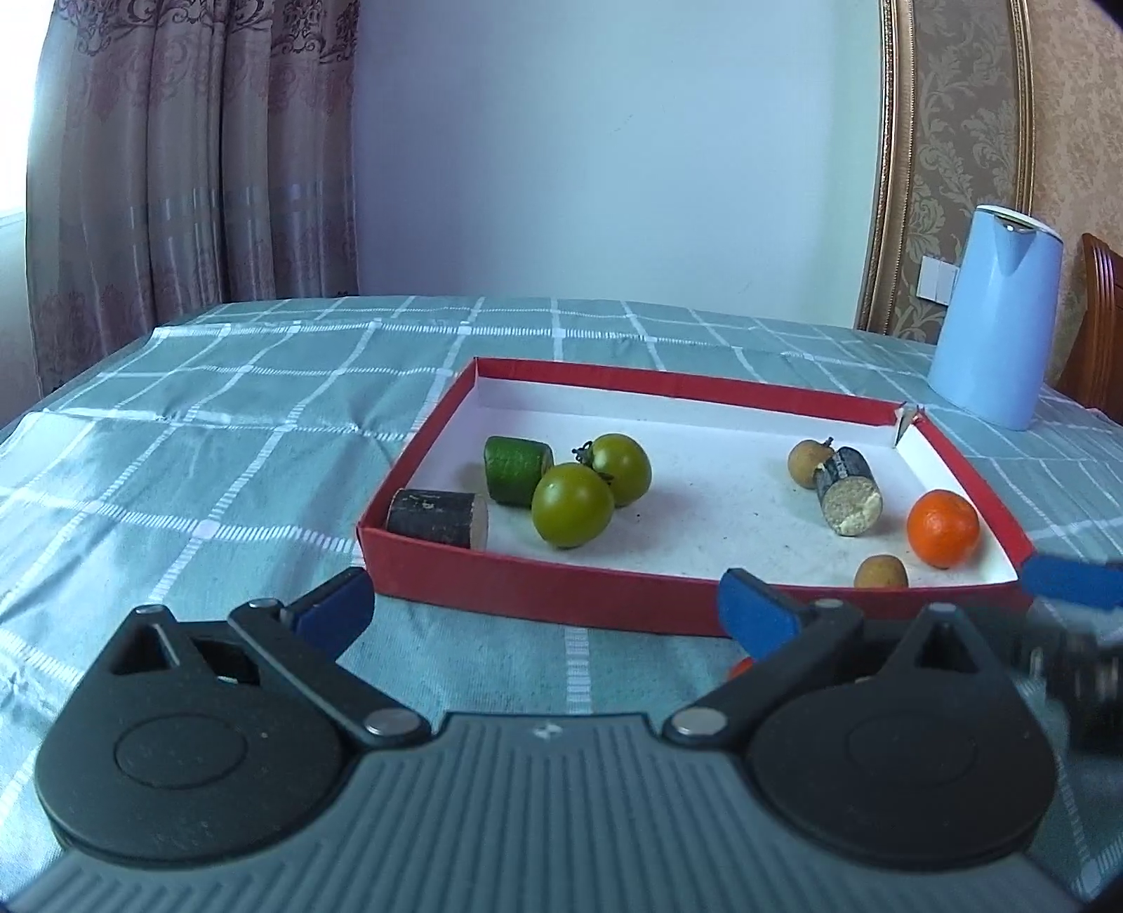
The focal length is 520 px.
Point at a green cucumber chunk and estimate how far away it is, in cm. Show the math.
Position in the image: (518, 469)
Endpoints: (512, 507), (520, 438)
Size in the image = sqrt((520 - 512)^2 + (507 - 438)^2) = 69 px
Actual size: about 3.3 cm
Depth = focal length * actual size / size in the image = 520 * 3.3 / 69 = 24.9 cm
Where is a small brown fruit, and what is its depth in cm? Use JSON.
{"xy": [809, 462], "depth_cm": 26.6}
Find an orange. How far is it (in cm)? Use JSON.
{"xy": [942, 529], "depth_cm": 20.5}
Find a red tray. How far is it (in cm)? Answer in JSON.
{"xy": [534, 583], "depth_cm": 17.7}
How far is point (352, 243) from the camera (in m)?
1.23
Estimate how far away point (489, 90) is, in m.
0.99
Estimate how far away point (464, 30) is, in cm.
92.5
